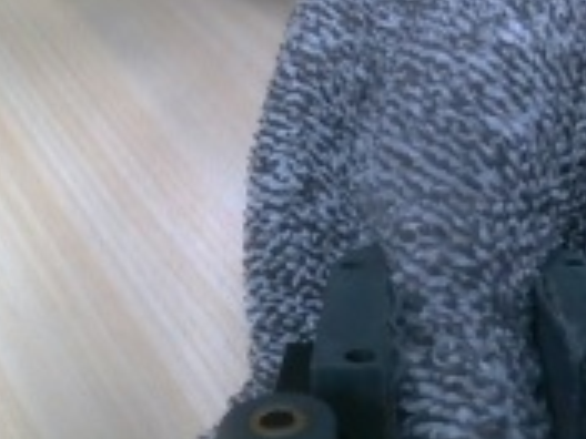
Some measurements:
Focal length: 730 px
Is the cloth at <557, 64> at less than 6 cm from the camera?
No

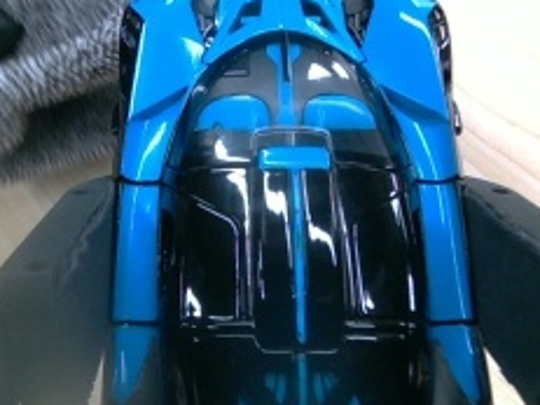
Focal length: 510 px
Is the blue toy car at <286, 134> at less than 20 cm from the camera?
Yes

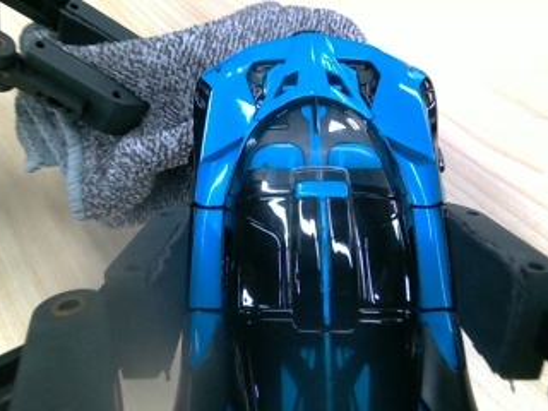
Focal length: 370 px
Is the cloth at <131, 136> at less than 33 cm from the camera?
Yes

